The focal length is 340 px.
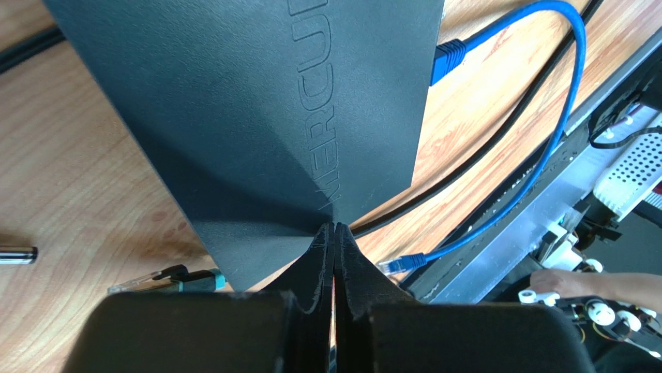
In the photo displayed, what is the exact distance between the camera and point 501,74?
0.214 meters

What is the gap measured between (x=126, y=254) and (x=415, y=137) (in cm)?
12.4

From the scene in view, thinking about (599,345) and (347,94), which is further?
(599,345)

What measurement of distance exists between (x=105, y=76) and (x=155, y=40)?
0.46 inches

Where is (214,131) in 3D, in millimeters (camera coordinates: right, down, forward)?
(-31, -15, 85)

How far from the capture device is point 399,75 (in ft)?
0.374

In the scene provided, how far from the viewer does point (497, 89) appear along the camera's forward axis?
0.731 ft

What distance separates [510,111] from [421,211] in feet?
0.336

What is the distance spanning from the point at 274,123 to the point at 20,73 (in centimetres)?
5.9

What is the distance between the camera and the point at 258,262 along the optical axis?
0.134 meters

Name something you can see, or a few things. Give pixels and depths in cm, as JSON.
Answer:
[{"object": "metal-tipped jack", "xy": [15, 254], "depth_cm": 9.7}, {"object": "blue plug", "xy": [449, 58], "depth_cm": 14.2}]

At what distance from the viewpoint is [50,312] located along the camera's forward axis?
0.121 m

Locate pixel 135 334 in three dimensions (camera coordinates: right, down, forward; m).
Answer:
(-0.018, 0.013, 0.030)

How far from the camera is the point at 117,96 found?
0.216 ft

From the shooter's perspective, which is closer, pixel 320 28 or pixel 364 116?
pixel 320 28

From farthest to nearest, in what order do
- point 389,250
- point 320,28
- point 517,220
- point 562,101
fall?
point 517,220 → point 562,101 → point 389,250 → point 320,28

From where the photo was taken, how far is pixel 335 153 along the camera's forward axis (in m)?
0.120

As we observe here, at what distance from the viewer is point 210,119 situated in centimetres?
8.3
